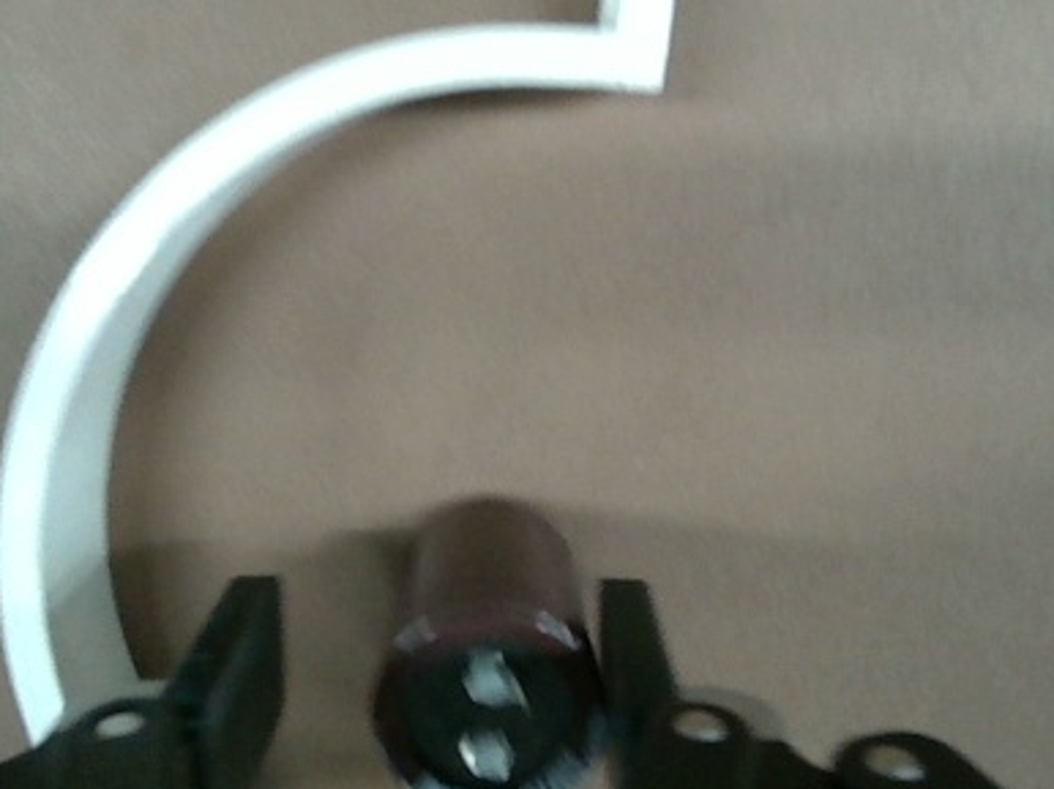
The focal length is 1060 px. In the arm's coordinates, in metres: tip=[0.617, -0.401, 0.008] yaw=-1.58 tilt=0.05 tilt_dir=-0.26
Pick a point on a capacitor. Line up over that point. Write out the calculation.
Capacitor: at (490, 656)
Where the gripper would land: (436, 673)
Error right in the image ≈ 0.009 m
Error up in the image ≈ 0.016 m
Image right, in the arm's axes = (cos(yaw), sin(yaw)) = (cos(-1.58), sin(-1.58)) = (-0.009, -1.000)
Image up, in the arm's axes = (-sin(yaw), cos(yaw)) = (1.000, -0.009)
Move = error right × image right + error up × image up = 0.009 × (-0.009, -1.000) + 0.016 × (1.000, -0.009) = (0.016, -0.009) m
Goal = tip + move = (0.617, -0.401) + (0.016, -0.009) = (0.633, -0.410) m
Distance to move = √(0.016² + (-0.009)²) = 0.018 m
Already lined up (within 0.02 m)? 0.018 < 0.02, so yes
